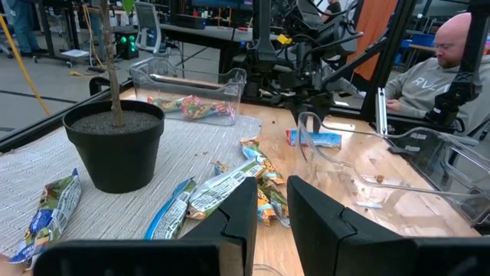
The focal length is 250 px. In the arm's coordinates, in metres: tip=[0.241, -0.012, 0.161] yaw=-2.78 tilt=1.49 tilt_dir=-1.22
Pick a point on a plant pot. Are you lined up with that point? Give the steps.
Plant pot: pixel (115, 146)
Where the gripper would land, going straight down: below the picture
Gap right in the picture ≈ -0.154 m
Gap up in the picture ≈ 0.167 m
Picture right, in the arm's axes = (cos(yaw), sin(yaw)) = (cos(-2.78), sin(-2.78)) = (-0.935, -0.354)
Picture up, in the arm's axes = (-sin(yaw), cos(yaw)) = (0.354, -0.935)
Move = gap right × picture right + gap up × picture up = -0.154 × (-0.935, -0.354) + 0.167 × (0.354, -0.935) = (0.203, -0.102) m
Goal = tip + move = (0.241, -0.012) + (0.203, -0.102) = (0.444, -0.114) m
Distance to move = √(0.203² + (-0.102)²) = 0.227 m
Lined up (within 0.02 m)? 0.227 ≥ 0.02, so no
